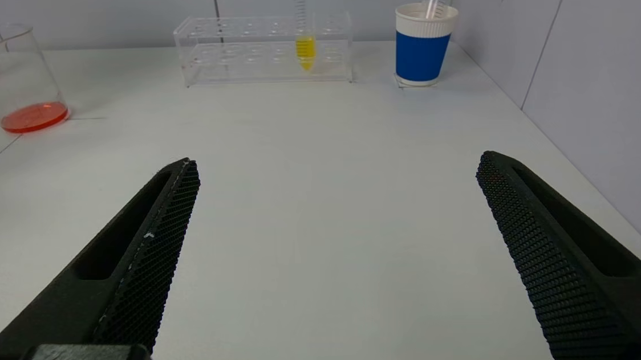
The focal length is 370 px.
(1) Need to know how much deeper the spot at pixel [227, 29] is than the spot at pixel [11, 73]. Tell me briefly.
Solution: About 271 mm.
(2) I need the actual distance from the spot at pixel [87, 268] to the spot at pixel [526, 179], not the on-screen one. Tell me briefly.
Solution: roughly 113 mm
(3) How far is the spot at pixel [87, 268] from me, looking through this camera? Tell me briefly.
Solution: 77 mm or so.
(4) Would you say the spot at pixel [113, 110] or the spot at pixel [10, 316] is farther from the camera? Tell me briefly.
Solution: The spot at pixel [113, 110] is the more distant one.
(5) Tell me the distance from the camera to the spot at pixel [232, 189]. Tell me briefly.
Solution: The depth is 333 mm.
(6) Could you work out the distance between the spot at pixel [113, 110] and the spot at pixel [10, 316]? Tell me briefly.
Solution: roughly 297 mm
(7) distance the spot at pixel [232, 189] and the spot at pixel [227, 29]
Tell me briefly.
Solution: Around 435 mm.
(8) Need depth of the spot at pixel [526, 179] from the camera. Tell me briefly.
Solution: Roughly 105 mm from the viewpoint.
